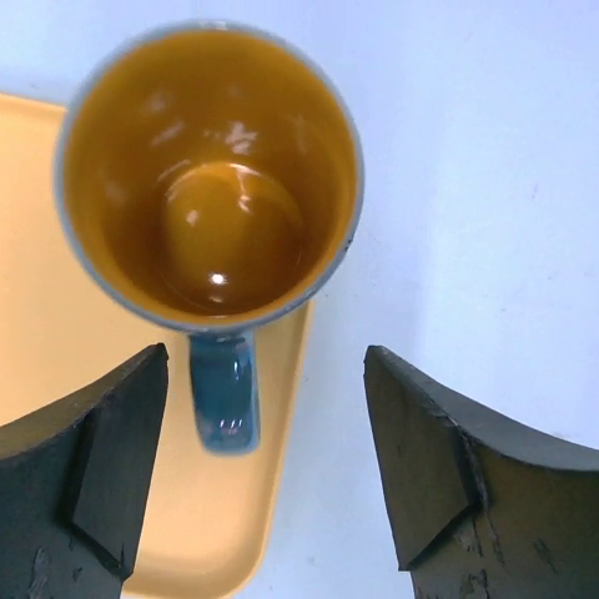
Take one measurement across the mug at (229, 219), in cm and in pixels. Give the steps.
Physical span ≈ 7.8 cm
Opposite edges: (113, 297), (355, 135)
Apparent span = √((355 − 113)² + (297 − 135)²) = 291 px
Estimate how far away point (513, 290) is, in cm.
25.4
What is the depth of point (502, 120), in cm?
25.8
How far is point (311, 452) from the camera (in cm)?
24.6
